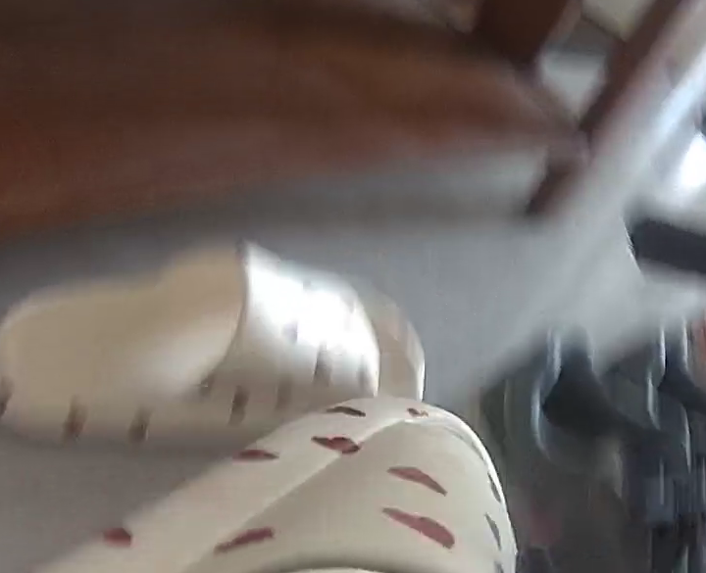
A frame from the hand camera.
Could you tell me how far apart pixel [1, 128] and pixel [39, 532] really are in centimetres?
20.0 centimetres
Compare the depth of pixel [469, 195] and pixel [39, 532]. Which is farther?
pixel [469, 195]
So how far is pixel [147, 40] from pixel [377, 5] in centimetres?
24.6 centimetres
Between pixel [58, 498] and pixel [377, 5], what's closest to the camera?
pixel [58, 498]
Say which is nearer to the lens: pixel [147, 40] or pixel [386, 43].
pixel [147, 40]
